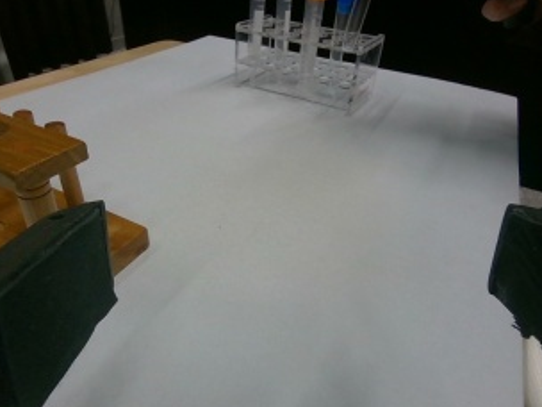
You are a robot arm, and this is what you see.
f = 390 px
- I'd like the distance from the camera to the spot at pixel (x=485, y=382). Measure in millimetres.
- Somewhere near 183 mm.
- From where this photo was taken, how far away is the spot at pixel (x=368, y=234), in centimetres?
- Its depth is about 26.6 cm.
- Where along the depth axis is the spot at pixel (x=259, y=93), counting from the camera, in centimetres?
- The depth is 47.2 cm.
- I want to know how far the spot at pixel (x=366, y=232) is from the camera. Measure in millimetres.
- 267 mm from the camera.
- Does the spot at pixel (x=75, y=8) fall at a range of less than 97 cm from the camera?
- No
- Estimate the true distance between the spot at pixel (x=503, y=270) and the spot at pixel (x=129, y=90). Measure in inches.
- 18.0 in
